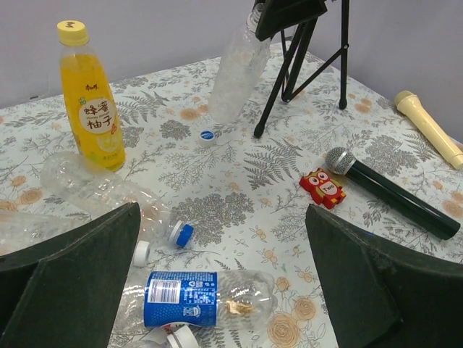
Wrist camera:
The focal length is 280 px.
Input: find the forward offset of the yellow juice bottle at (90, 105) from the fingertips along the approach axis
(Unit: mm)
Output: 222 millimeters
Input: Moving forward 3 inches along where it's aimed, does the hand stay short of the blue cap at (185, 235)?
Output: yes
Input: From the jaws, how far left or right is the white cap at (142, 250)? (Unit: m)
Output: left by 0.098 meters
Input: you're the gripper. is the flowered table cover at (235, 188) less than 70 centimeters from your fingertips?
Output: yes
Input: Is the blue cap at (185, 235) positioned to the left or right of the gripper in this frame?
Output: left
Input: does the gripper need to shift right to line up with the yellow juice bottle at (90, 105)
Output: no
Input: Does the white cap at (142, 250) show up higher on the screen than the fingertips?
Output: no
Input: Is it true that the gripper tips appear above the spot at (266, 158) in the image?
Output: no
